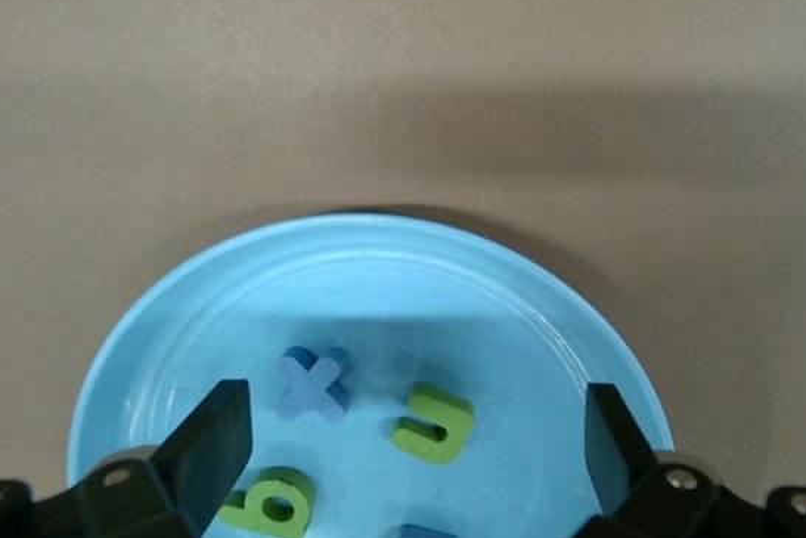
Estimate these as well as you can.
how much distance between gripper fingers and the blue plate at (424, 302)
a. 40 mm b. 59 mm c. 18 mm d. 27 mm
a. 40 mm
